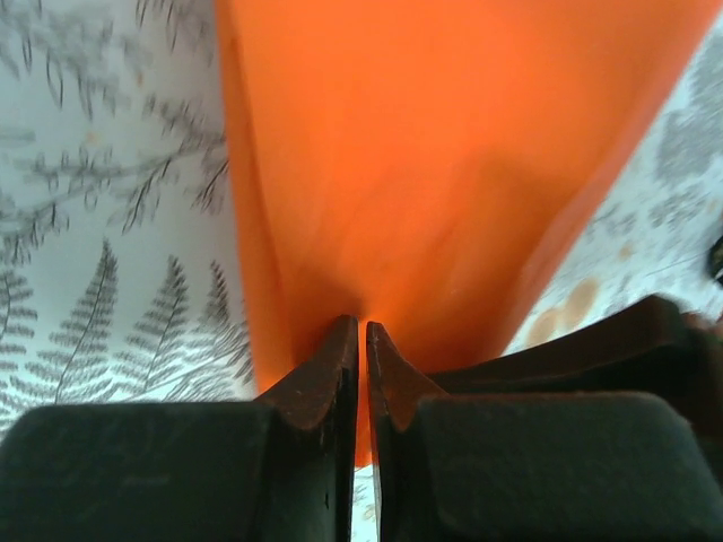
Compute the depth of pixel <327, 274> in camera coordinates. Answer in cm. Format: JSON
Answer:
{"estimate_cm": 15.9}
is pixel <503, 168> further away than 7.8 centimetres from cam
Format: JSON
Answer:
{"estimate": true}
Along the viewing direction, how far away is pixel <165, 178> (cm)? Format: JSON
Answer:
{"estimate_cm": 12.1}
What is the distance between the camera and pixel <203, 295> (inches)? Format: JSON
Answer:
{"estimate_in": 5.5}
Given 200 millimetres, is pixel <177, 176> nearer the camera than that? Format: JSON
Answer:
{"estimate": true}
